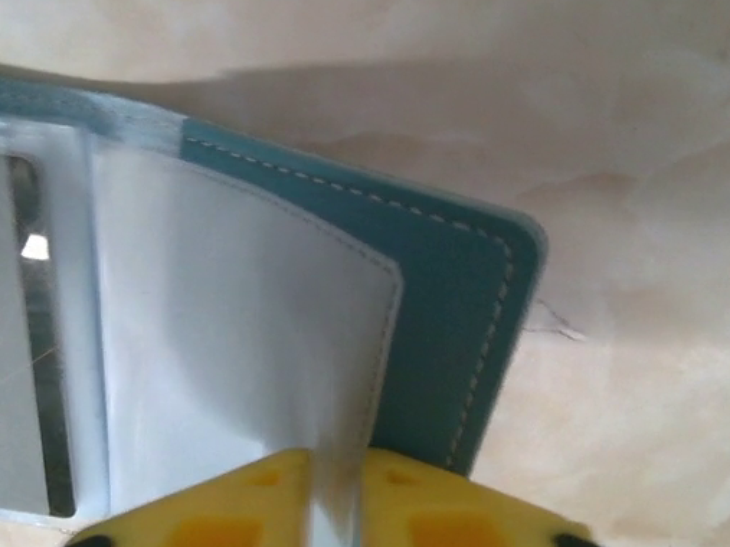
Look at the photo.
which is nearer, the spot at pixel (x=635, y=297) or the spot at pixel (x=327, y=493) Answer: The spot at pixel (x=327, y=493)
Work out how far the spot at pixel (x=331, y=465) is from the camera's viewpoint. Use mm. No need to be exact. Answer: 90 millimetres
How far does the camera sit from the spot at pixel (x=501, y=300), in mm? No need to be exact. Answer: 82 millimetres
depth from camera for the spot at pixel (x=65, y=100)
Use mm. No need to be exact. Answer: 93 millimetres
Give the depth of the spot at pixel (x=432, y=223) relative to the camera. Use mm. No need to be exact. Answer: 80 millimetres
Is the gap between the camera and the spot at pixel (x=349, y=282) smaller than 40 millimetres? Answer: No
